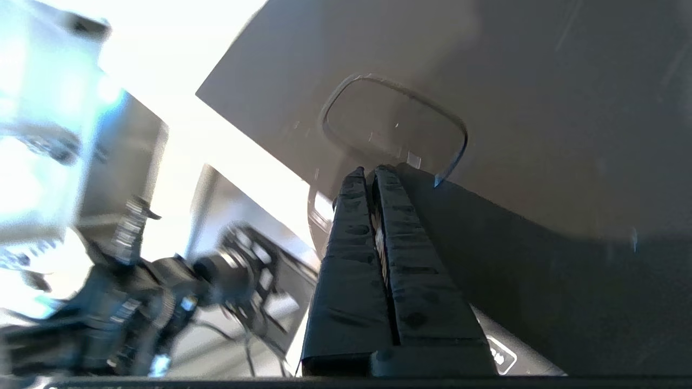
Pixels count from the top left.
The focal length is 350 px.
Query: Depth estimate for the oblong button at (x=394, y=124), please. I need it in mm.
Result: approx. 162 mm
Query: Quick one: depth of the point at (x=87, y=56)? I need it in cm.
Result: approx. 84.5 cm
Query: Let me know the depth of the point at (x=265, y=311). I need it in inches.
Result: approx. 22.4 in
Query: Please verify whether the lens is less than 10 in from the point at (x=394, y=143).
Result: yes
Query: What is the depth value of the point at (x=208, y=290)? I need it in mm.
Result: approx. 494 mm
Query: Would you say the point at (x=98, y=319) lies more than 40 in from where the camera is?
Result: no
